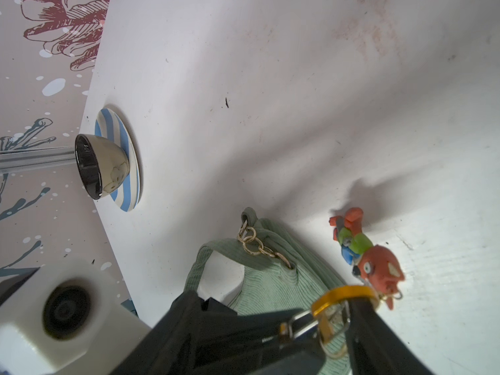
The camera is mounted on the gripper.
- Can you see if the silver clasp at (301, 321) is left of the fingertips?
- No.
